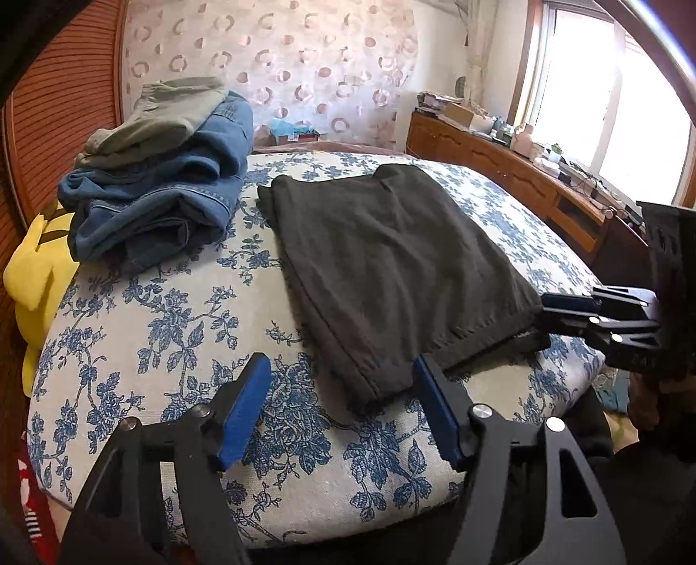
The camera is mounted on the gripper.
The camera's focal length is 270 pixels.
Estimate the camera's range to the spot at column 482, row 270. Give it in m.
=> 0.205 meters
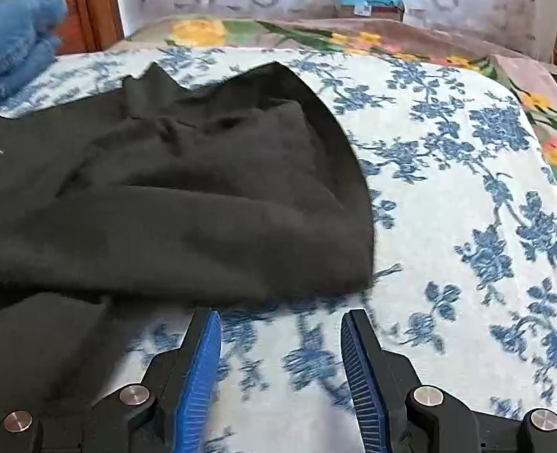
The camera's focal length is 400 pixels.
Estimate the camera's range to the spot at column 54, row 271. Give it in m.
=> 0.144 meters
